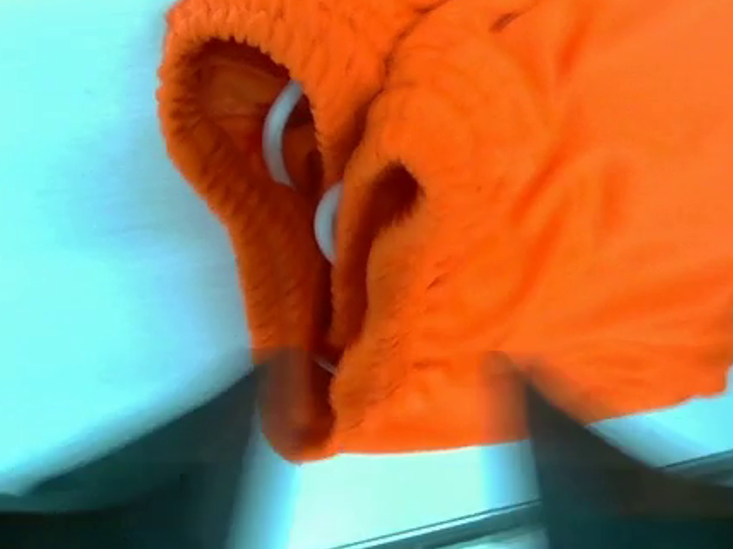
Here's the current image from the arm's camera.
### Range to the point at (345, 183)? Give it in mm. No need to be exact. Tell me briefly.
201 mm from the camera.

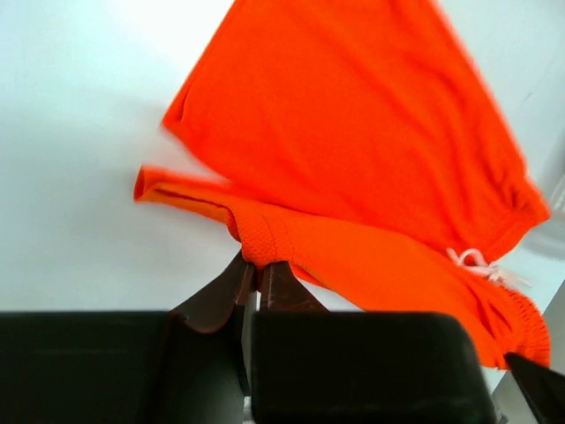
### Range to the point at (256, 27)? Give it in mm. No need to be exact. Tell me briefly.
305 mm from the camera.

